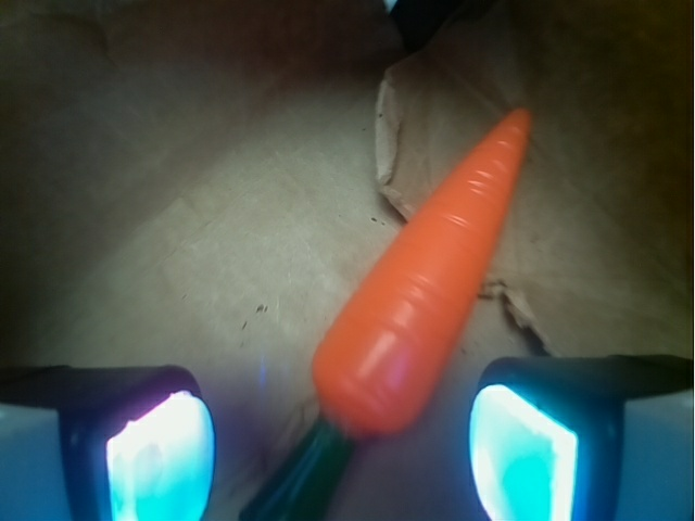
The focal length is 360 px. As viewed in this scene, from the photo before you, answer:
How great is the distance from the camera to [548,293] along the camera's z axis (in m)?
0.105

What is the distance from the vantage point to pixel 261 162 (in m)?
0.112

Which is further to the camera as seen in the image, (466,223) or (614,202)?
(614,202)

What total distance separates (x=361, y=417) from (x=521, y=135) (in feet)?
0.279

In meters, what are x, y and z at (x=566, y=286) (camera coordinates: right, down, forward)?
(0.072, 0.006, 0.106)

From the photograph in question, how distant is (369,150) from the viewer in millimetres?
114

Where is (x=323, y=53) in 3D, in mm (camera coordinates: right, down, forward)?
(-2, -69, 115)

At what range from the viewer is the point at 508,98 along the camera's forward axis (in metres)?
0.113

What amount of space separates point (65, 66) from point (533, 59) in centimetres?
13.1

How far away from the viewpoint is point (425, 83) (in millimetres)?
114

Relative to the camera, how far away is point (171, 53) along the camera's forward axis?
92 mm

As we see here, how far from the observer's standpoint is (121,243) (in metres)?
0.103

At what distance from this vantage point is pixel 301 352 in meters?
0.100

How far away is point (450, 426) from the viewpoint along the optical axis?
0.096 metres

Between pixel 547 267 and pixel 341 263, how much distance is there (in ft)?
0.208

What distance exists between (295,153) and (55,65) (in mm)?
66

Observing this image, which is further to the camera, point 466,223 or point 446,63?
point 446,63

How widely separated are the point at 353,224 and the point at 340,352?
0.043 m

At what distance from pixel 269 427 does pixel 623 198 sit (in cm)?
13.1

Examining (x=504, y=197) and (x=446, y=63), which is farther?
(x=446, y=63)

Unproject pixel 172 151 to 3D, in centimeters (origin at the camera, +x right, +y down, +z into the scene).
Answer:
(-4.7, -3.4, 10.5)
